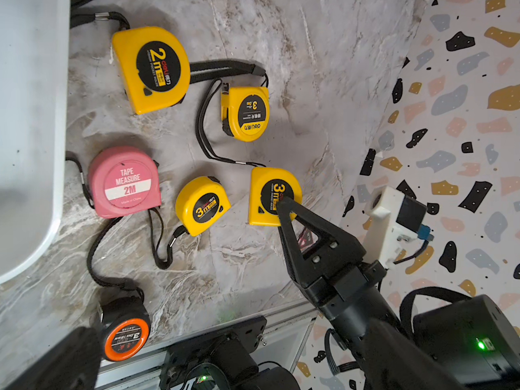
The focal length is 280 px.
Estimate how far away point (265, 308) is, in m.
0.509
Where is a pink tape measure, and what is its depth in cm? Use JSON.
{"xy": [123, 172], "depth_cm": 24.0}
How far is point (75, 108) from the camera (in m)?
0.219
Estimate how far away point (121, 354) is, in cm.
28.8
